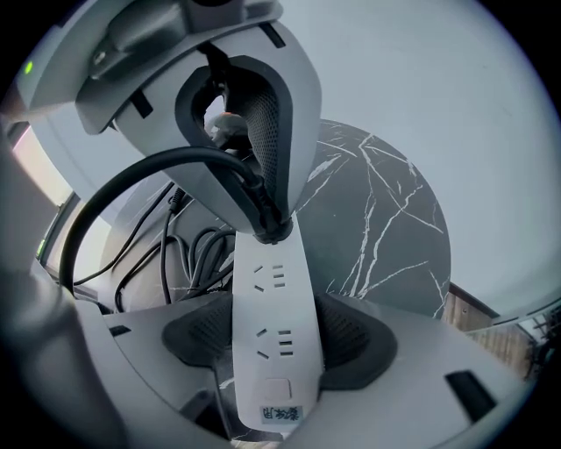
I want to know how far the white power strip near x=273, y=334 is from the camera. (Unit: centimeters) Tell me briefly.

It's about 6.7 centimetres away.

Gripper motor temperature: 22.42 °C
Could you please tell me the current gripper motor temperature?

22.42 °C

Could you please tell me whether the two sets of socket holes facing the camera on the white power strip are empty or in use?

Empty

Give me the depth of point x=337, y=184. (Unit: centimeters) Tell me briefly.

Point x=337, y=184 sits about 17.2 centimetres away.

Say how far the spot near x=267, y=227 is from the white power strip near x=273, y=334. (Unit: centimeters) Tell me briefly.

Best guess: 6.8 centimetres.

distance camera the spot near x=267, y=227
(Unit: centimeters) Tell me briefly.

Depth: 8.7 centimetres.

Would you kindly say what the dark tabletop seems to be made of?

Marble or a marble-like material

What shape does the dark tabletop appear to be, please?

Round

